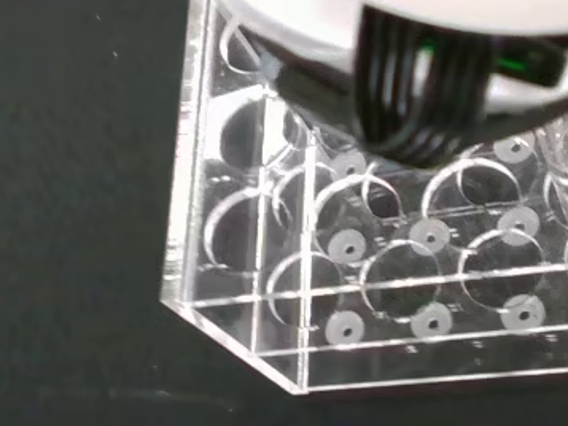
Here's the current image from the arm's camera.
Which has more distance from the camera: pixel 455,236 or pixel 167,140? pixel 167,140
Quick one: depth of pixel 242,425? Report lengths in m. Just the number. 0.267
From where this photo was taken, how far away is pixel 46,42? Report lengths in m. Just the number. 0.357
What's the range from the camera to pixel 369,175? Report lengths in m. Just the number. 0.278
How much distance lies between pixel 369,175 and pixel 190,147, point to point? Report lengths in m. Just the number. 0.074
